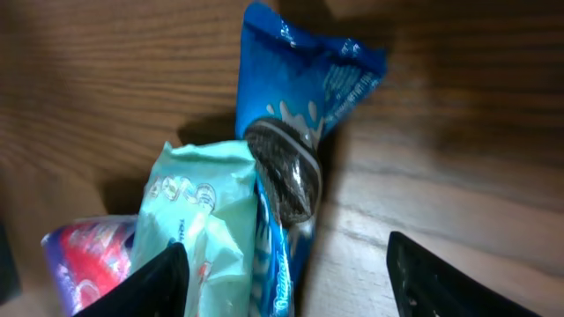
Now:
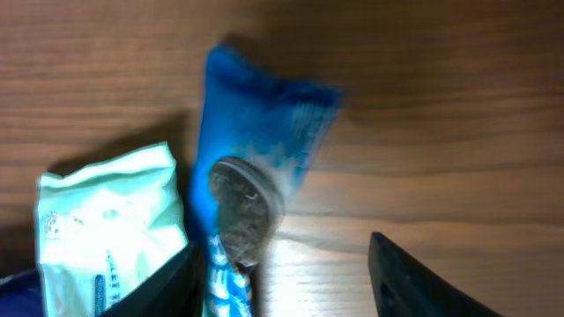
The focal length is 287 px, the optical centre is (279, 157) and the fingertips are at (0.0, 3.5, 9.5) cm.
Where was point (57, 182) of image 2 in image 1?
[170, 151]
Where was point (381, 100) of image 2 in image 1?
out of view
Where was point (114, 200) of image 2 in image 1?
[200, 179]
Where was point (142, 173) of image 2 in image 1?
[227, 162]
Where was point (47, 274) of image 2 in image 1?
[141, 222]
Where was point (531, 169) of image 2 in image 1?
out of view
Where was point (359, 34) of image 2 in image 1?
out of view
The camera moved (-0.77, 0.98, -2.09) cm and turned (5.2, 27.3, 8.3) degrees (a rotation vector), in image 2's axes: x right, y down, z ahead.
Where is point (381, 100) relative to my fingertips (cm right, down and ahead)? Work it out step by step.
Match in image 1: out of view, so can't triangulate
Depth by eye ≈ 14.2 cm
Right of the camera = (x - centre x) × depth / focal length = (381 - 279) × 14.2 / 287 = 5.0 cm
Down from the camera = (y - centre y) × depth / focal length = (100 - 157) × 14.2 / 287 = -2.8 cm
Offset = (right, down, depth) - fingertips = (5.0, -2.8, 14.2) - (0.0, 3.5, 9.5) = (5.0, -6.3, 4.7) cm
Between the fingers? no
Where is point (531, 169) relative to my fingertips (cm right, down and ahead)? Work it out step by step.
Match in image 1: out of view, so can't triangulate
Depth by eye ≈ 14.7 cm
Right of the camera ≈ 13.1 cm
Down from the camera ≈ 0.6 cm
Offset = (right, down, depth) - fingertips = (13.1, 0.6, 14.7) - (0.0, 3.5, 9.5) = (13.1, -2.9, 5.2) cm
Between the fingers? no
